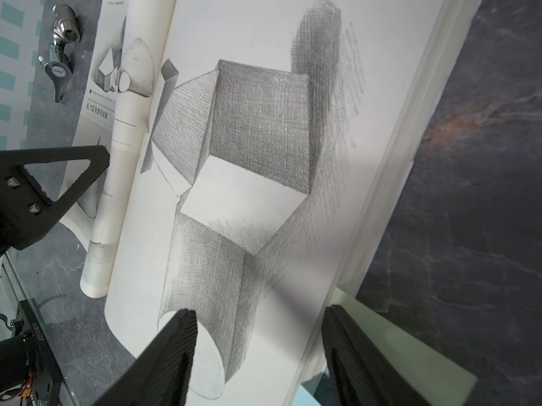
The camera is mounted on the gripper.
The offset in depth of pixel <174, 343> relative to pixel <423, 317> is -2.7 cm.
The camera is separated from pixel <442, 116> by 9.6 cm.
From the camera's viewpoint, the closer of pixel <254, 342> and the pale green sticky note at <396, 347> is the pale green sticky note at <396, 347>.
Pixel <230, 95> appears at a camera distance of 13.1 cm.
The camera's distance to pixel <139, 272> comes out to 18.2 cm.
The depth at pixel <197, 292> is 14.8 cm.
